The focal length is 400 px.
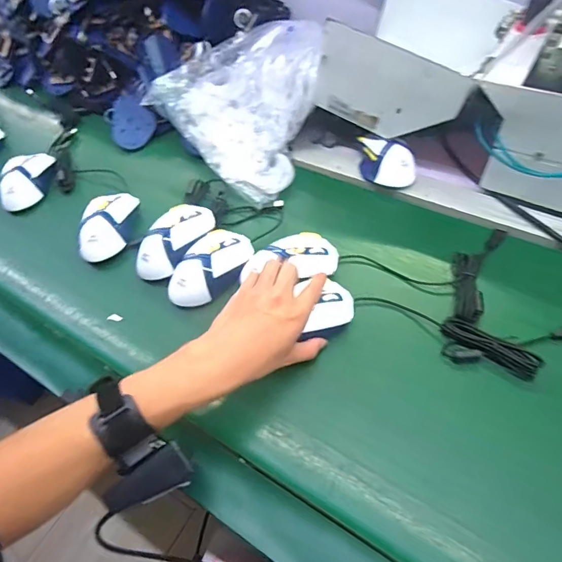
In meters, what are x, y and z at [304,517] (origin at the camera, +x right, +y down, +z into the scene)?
(0.020, 0.203, 0.343)

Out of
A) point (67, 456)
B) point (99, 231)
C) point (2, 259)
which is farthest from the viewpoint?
point (2, 259)

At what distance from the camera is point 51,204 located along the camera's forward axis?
2.142ft

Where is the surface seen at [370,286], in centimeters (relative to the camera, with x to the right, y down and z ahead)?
(10.8, 0.7, 47.9)

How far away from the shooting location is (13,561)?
3.344ft

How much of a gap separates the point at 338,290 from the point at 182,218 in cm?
22.9

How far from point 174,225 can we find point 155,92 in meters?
0.256

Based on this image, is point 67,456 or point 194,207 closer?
point 67,456

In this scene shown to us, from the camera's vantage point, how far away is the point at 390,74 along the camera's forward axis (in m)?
0.535

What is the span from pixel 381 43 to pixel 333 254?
0.286m

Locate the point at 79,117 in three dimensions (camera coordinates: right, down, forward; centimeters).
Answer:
(-40.3, -32.6, 79.7)

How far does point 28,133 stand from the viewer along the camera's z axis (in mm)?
790

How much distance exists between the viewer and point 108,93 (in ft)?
2.646

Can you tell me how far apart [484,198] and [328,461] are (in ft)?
1.376

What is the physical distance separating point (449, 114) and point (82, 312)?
541 mm

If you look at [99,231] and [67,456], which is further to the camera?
[99,231]

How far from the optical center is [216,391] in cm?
34.3

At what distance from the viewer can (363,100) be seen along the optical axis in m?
0.575

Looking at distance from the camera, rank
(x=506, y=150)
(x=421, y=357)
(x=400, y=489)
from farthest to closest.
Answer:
(x=506, y=150) → (x=421, y=357) → (x=400, y=489)

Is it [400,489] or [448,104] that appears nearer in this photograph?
[400,489]

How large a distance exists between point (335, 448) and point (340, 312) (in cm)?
14.1

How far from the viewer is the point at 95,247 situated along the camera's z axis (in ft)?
1.789

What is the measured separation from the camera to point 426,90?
518mm
